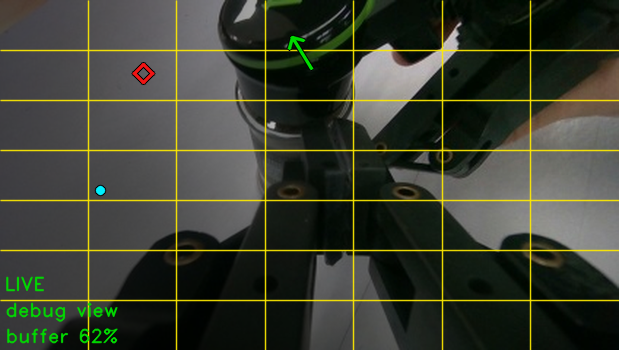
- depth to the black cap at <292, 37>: 7.8 cm
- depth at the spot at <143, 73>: 21.2 cm
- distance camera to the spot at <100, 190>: 17.5 cm
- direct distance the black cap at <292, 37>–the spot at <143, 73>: 17.5 cm
